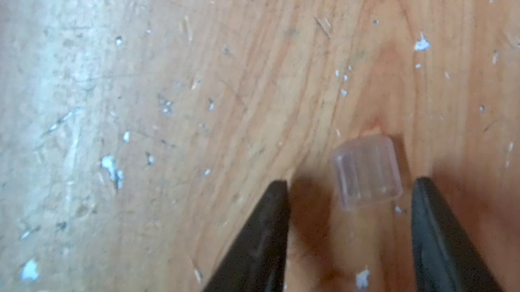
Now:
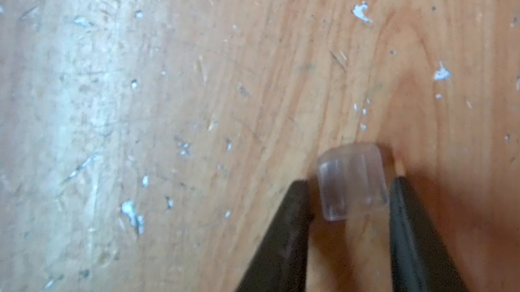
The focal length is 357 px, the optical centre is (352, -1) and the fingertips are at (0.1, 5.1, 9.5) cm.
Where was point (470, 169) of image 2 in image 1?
[445, 137]
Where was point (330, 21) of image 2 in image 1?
out of view
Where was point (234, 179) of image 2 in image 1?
[215, 138]
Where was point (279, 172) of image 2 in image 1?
[260, 133]
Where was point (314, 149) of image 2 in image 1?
[295, 112]
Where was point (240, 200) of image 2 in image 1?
[220, 158]
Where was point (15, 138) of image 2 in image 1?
out of view
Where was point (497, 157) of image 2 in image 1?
[471, 127]
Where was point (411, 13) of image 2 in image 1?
out of view
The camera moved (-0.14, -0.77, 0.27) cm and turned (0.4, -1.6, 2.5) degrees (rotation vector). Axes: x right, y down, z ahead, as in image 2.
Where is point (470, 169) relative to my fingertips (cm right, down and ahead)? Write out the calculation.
Same point in image 1: (445, 137)
Lens distortion: small
Without the rotation = (445, 137) rotated by (-0.4, 1.6, -2.5) degrees = (462, 137)
Shift in y = 137 - 169 = -32 px
Pixels from centre = 137 - (-1) = 138 px
Depth = (focal length · move down - pixels from centre · move ahead) / shift = (357 · (-0.77) - 138 · 0.27) / (-32) = (-274.89 - 37.26) / (-32) = -312.15 / (-32) = 9.8 cm
Right of the camera ≈ 3.2 cm
Down from the camera ≈ 4.3 cm
Offset = (right, down, depth) - fingertips = (3.2, 4.3, 9.8) - (0.1, 5.1, 9.5) = (3.1, -0.8, 0.3) cm
Between the fingers? maybe
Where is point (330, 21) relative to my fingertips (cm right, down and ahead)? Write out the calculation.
Same point in image 1: out of view, so can't triangulate
Estimated depth ≈ 10.2 cm
Right of the camera = (x - centre x) · depth / focal length = (330 - 352) · 10.2 / 357 = -0.6 cm
Down from the camera = (y - centre y) · depth / focal length = (21 - (-1)) · 10.2 / 357 = 0.6 cm
Offset = (right, down, depth) - fingertips = (-0.6, 0.6, 10.2) - (0.1, 5.1, 9.5) = (-0.7, -4.5, 0.7) cm
Between the fingers? no
